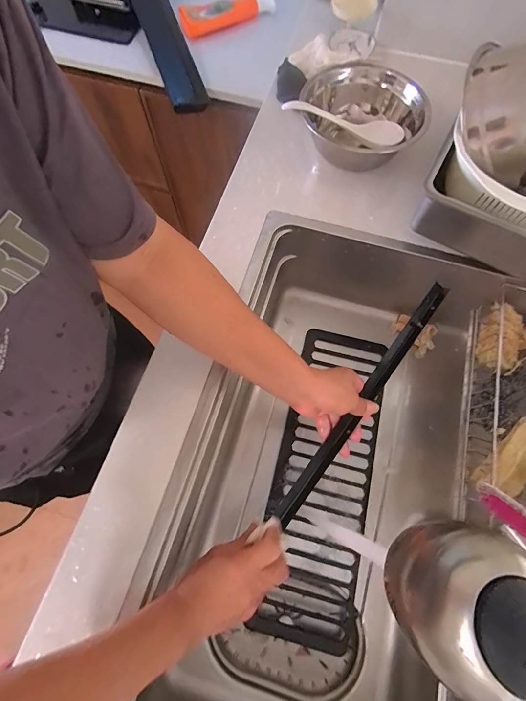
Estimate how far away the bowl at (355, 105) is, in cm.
53.7
